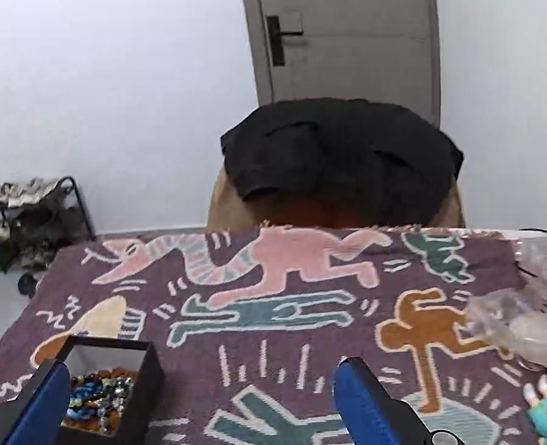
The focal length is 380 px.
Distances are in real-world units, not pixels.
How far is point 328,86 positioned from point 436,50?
0.578 m

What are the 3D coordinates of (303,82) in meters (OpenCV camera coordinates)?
(0.158, -0.639, 1.647)

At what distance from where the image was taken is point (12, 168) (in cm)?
178.6

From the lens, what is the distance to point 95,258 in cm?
57.8

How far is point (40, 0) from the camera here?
1363 millimetres

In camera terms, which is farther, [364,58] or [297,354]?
[364,58]

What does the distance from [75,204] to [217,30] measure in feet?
3.886

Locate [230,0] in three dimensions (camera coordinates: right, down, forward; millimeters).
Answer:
(-145, -992, 1463)

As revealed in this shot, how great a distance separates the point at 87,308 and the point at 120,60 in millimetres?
1479

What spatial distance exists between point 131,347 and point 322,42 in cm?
157.7

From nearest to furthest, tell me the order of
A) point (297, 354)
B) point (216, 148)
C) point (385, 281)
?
point (297, 354) → point (385, 281) → point (216, 148)

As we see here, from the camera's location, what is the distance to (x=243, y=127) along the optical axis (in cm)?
78.5

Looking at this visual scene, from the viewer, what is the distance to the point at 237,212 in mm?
745

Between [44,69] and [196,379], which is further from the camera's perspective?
[44,69]

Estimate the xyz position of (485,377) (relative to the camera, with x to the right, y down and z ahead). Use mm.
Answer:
(243, 158, 343)

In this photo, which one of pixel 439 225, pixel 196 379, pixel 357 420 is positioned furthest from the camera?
pixel 439 225

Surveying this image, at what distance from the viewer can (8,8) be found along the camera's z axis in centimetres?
135.0

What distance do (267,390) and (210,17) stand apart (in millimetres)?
1598

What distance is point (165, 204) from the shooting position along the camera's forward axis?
1.937 metres

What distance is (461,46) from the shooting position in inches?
52.05

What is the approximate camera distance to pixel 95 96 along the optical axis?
1636 mm

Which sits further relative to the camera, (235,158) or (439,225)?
(235,158)

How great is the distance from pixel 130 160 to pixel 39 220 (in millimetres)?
606
